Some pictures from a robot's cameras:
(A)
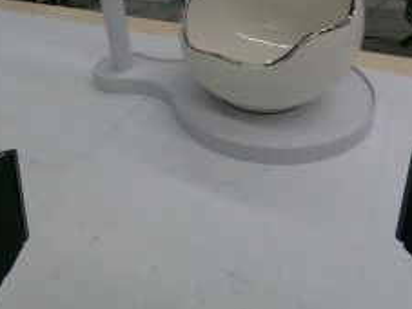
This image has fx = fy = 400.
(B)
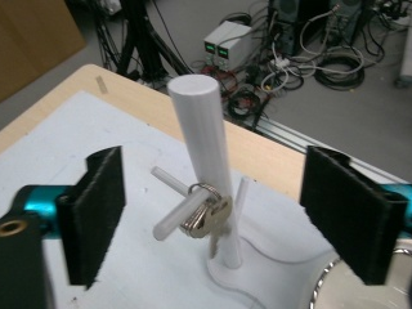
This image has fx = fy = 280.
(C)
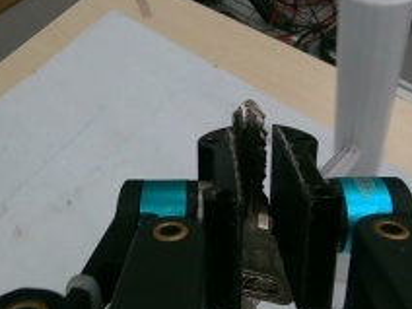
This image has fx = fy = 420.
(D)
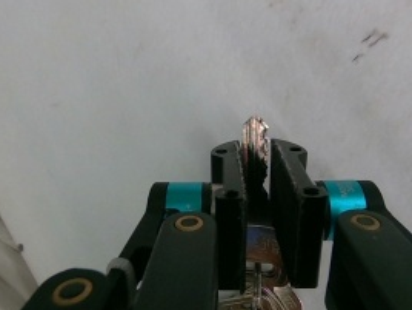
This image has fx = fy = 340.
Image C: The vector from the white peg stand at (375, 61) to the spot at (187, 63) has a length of 370 mm.
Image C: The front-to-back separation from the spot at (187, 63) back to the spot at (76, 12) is 138 mm.
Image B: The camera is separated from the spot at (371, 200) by 72 mm.
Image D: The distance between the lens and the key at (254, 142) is 104 mm.
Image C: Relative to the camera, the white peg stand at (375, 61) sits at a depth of 125 mm.
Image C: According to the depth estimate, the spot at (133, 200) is 86 mm from the camera.
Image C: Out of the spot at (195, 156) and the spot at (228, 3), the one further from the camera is the spot at (228, 3).
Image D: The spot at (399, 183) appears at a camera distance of 117 mm.
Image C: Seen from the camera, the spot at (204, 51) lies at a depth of 495 mm.
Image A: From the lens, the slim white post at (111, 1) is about 338 mm away.
